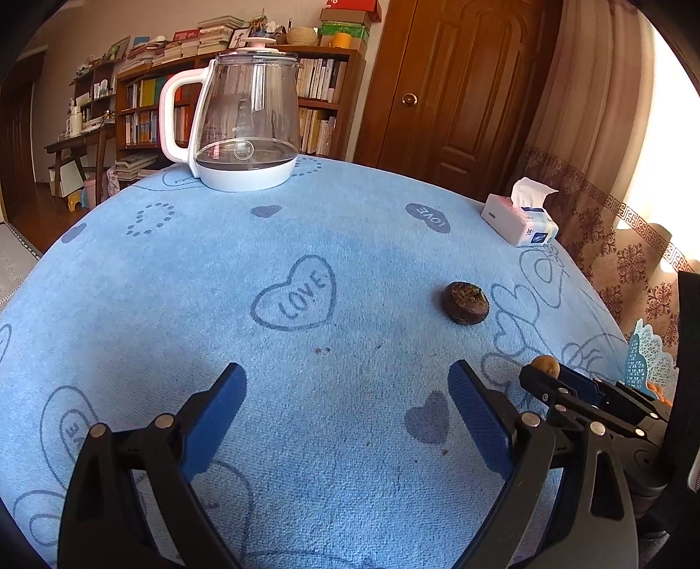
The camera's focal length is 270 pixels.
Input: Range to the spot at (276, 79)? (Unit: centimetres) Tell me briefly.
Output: Along the camera's viewing axis, the spot at (276, 79) is 25.2 cm out.
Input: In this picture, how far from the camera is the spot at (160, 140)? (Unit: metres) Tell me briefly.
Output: The range from the camera to the spot at (160, 140) is 0.252 m.
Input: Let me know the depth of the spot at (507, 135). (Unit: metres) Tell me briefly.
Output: The spot at (507, 135) sits 1.007 m from the camera.
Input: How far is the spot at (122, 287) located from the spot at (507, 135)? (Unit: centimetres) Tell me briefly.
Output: The spot at (122, 287) and the spot at (507, 135) sit about 151.0 cm from each other.
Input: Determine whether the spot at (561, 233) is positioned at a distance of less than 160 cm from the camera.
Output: yes
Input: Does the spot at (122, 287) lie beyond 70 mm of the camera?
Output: yes
